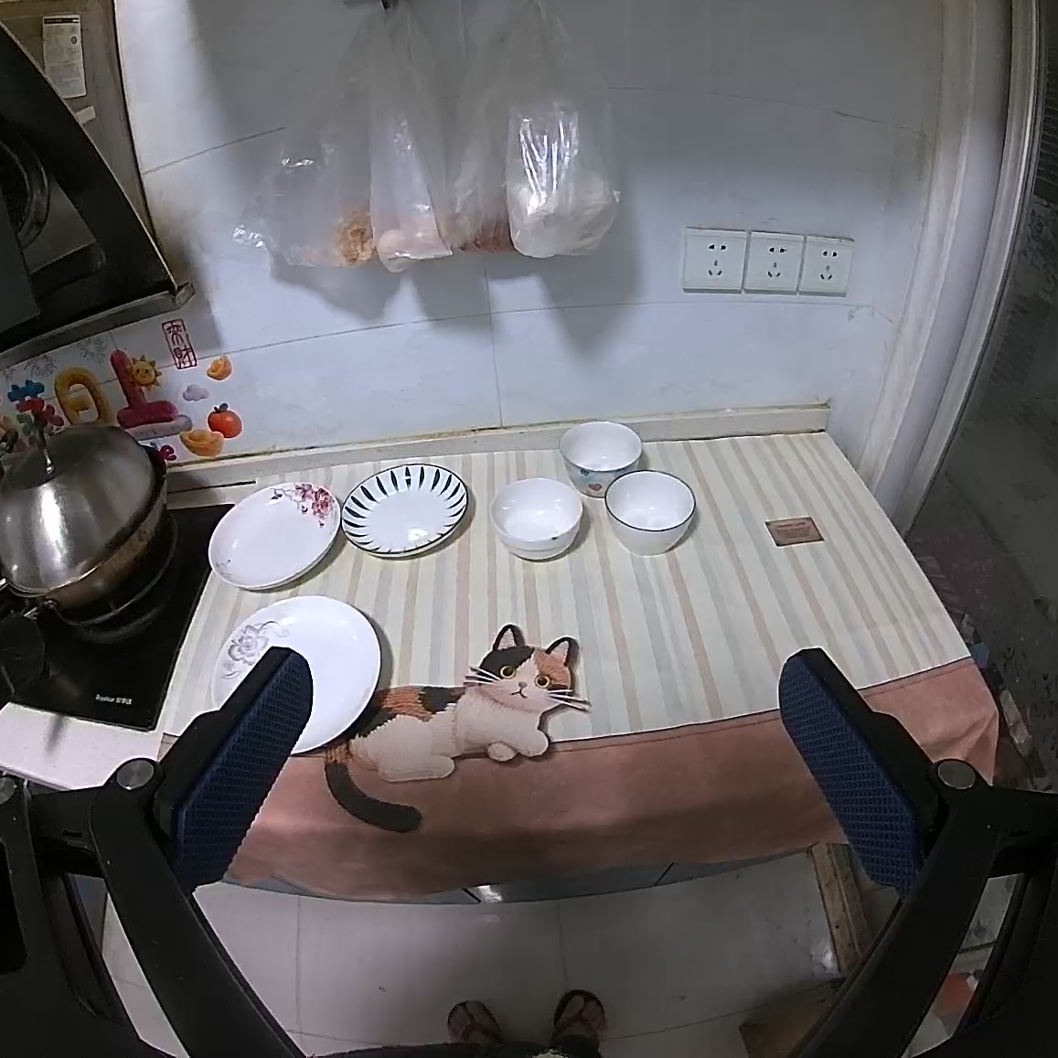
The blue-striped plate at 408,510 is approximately 17.7 cm in width.
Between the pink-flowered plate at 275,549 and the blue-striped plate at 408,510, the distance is 19.3 cm.
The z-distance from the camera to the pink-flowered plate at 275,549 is 69.9 cm.
